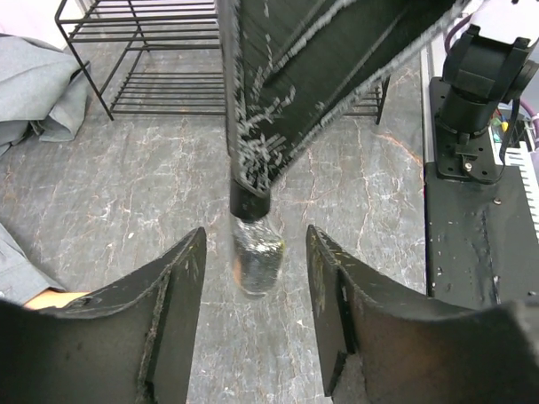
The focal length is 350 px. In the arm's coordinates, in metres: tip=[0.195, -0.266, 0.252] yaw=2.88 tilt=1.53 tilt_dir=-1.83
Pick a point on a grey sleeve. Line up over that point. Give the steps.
Grey sleeve: pixel (3, 273)
Where the gripper would land: (256, 235)
Gap right in the image ≈ -0.301 m
Gap up in the image ≈ 0.080 m (as if seen from straight overhead; perspective puts the point's pixel below the landing spot)
Image right, in the arm's axes = (cos(yaw), sin(yaw)) = (cos(2.88), sin(2.88)) = (-0.966, 0.259)
Image up, in the arm's axes = (-sin(yaw), cos(yaw)) = (-0.259, -0.966)
Move = gap right * image right + gap up * image up = -0.301 * (-0.966, 0.259) + 0.080 * (-0.259, -0.966) = (0.270, -0.155) m
New position = tip + move = (0.195, -0.266) + (0.270, -0.155) = (0.465, -0.421) m
Length of the move = sqrt(0.270^2 + (-0.155)^2) = 0.311 m
Already lined up (within 0.02 m)? 0.311 >= 0.02, so no
